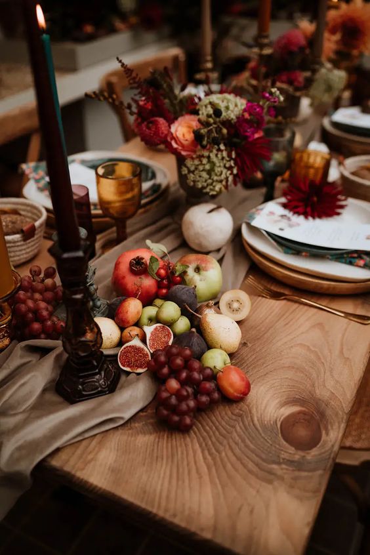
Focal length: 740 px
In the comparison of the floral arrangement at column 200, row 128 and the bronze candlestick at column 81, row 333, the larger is the floral arrangement.
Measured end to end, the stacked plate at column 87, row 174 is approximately 0.30m.
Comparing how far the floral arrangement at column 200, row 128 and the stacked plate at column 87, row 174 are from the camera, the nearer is the floral arrangement.
